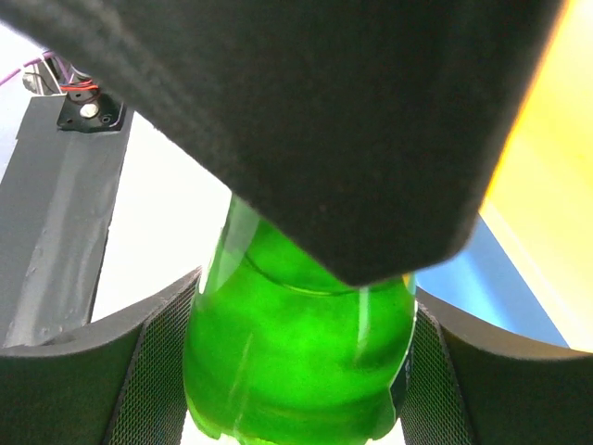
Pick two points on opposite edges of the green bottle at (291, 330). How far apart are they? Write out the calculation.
Real span ≈ 5.4 cm
Edges: (192, 311), (407, 354)
Span in the image = sqrt((407 - 192)^2 + (354 - 311)^2) = 219 px
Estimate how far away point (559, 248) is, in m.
0.18
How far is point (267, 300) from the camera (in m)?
0.08
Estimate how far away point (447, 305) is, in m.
0.10
